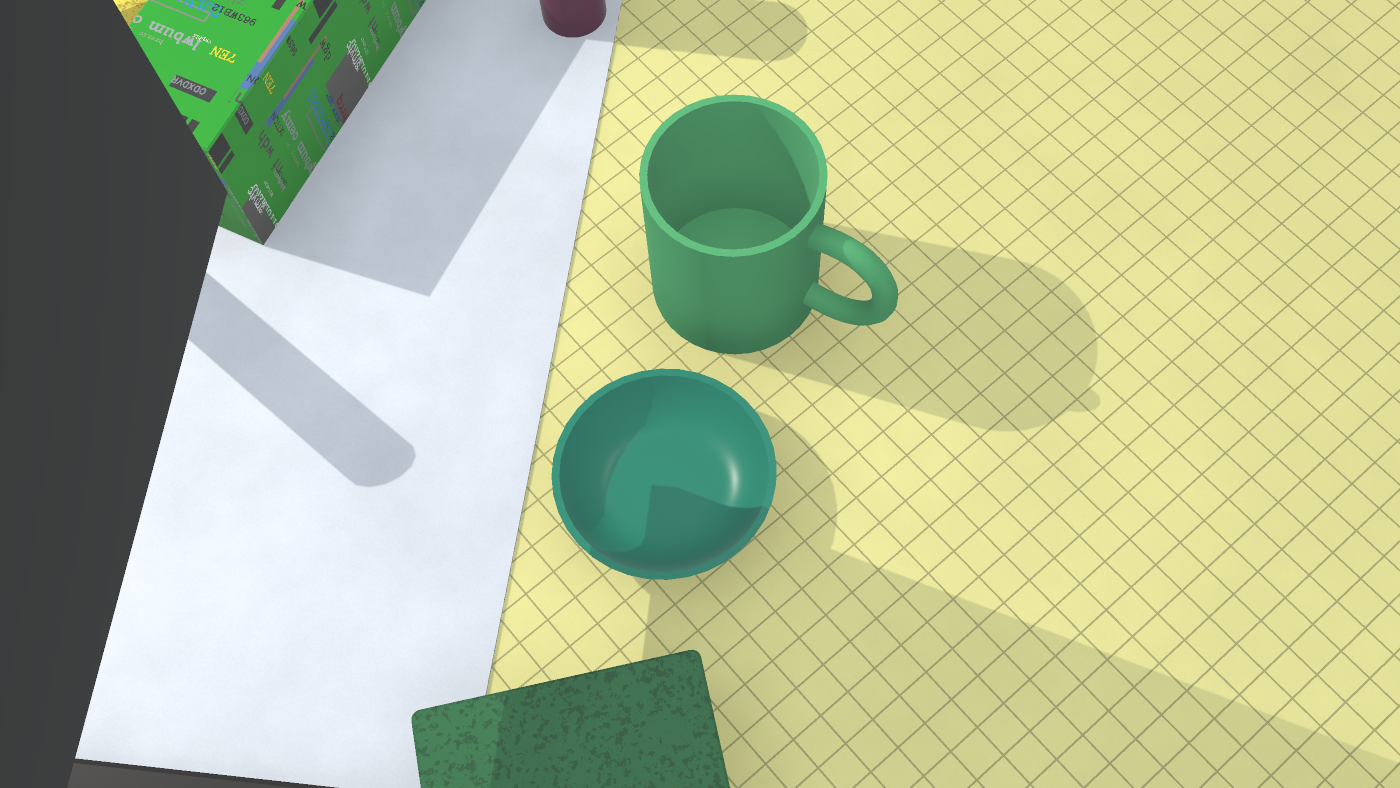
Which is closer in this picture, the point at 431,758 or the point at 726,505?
the point at 431,758

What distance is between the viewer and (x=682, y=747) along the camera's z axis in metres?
0.536

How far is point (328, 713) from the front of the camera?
58.0 cm

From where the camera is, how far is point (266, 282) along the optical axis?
0.655 m

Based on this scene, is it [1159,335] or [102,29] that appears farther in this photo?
[1159,335]

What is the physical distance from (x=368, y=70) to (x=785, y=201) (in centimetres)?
19.8

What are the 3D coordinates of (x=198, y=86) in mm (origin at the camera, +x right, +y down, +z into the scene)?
(-196, -120, 605)

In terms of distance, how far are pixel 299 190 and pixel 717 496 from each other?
0.755 ft

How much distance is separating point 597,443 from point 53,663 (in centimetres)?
23.8

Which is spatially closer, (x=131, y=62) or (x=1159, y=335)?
(x=131, y=62)

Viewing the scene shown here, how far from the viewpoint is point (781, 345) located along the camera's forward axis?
63.7 centimetres

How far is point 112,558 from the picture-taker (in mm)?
457

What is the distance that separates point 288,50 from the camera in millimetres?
618

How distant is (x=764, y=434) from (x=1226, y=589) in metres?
0.186

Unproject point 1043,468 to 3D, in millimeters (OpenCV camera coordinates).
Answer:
(136, 29, 612)

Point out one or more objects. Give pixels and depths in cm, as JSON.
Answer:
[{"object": "bowl", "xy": [664, 474], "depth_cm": 61.2}]

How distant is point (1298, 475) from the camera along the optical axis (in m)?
0.608

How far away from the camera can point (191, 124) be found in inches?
23.53
